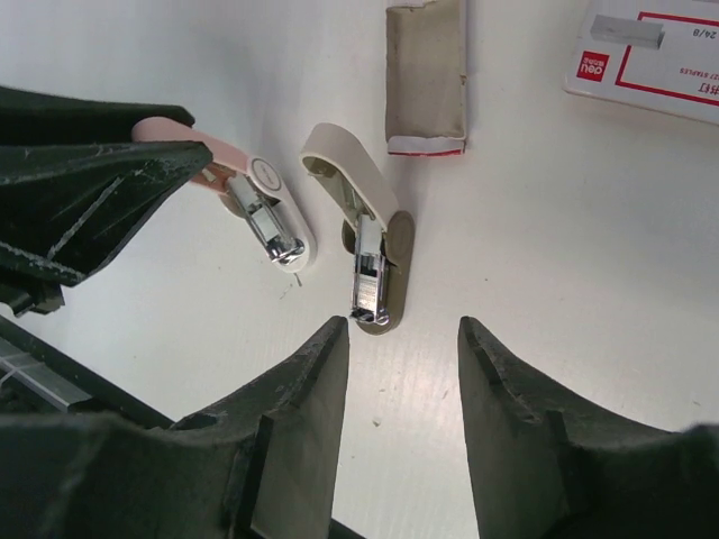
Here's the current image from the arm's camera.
distance to the spot at (x=12, y=347) minus distance to the pink-and-white stapler located at (x=265, y=208): 22.4 cm
camera-to-spot at (x=382, y=465) distance: 26.5 cm
distance from the staple box located at (x=670, y=51) to the pink-and-white stapler located at (x=265, y=208): 19.5 cm
